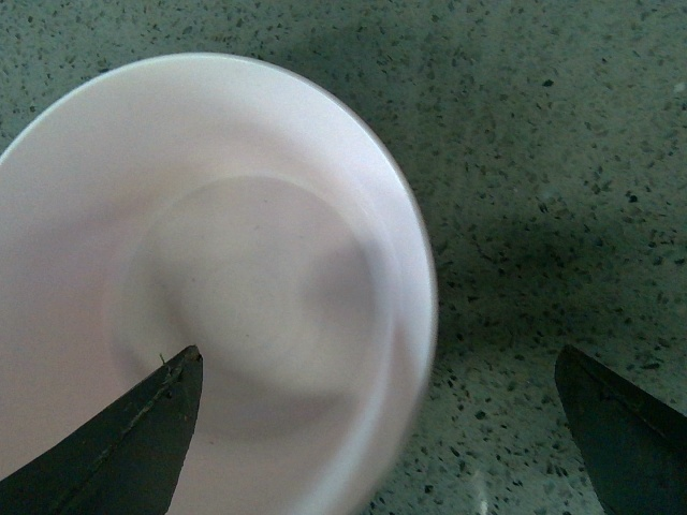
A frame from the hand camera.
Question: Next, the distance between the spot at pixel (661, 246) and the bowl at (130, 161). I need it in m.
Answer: It's about 0.153 m.

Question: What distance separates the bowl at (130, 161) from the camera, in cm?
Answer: 12.4 cm from the camera.

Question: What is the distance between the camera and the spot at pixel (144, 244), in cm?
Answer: I'd say 14.2 cm.

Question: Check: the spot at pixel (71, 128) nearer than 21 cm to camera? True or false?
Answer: True

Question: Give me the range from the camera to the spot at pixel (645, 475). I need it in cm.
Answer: Close to 7.4 cm.

